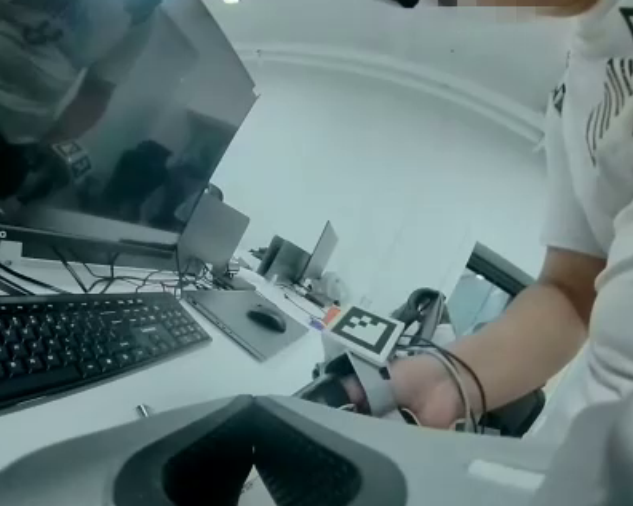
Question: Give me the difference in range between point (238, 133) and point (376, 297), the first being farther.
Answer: 0.53 m

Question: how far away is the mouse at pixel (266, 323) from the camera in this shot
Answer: 0.58 m

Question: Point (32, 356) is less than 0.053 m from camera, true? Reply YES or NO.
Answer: NO

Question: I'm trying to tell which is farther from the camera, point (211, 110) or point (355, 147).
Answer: point (355, 147)

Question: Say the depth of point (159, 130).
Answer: 0.27 m

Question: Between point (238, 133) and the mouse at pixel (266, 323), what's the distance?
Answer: 2.77 m

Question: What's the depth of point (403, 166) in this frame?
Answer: 2.28 m

